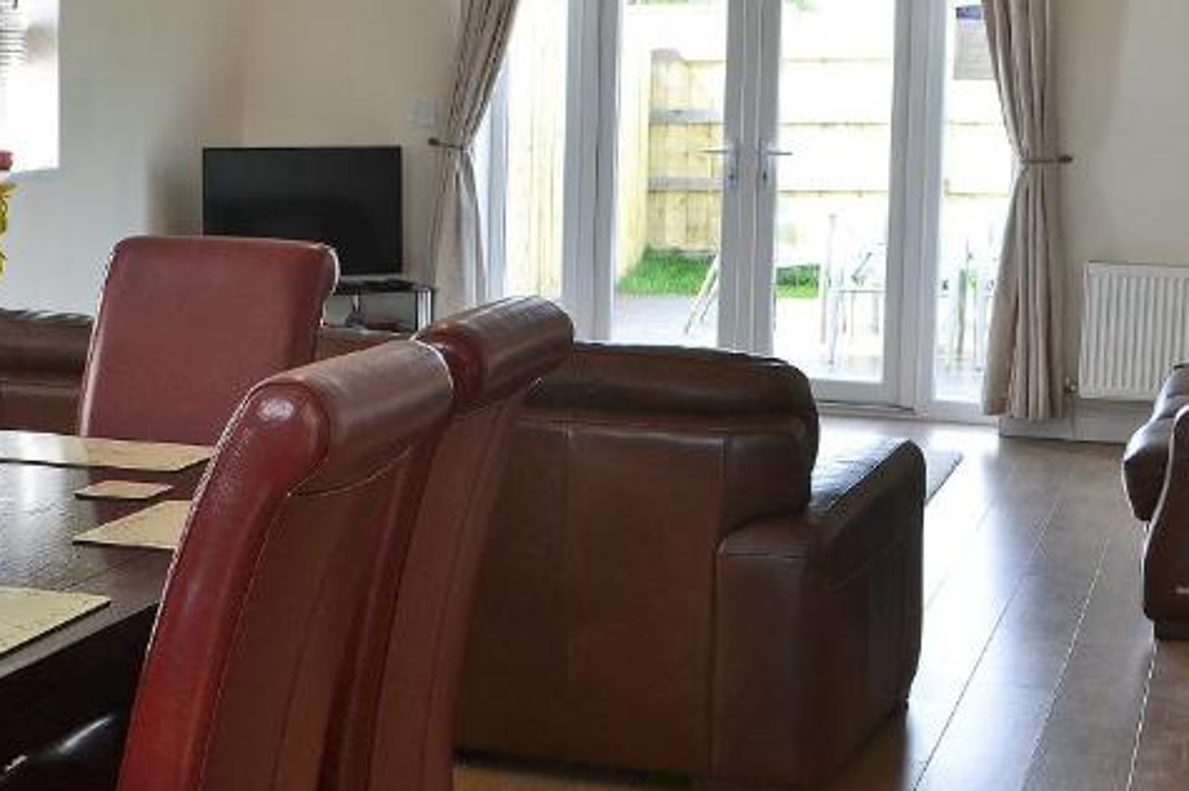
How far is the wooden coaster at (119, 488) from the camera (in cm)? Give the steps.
Edge pixels: (80, 488), (168, 492)
Real size ≈ 12.7 cm
Size in the image = √((168 - 80)² + (492 - 488)²) = 88 px
Focal length ≈ 2320 px
Depth = focal length · real size / size in the image = 2320 · 12.7 / 88 = 334.8 cm
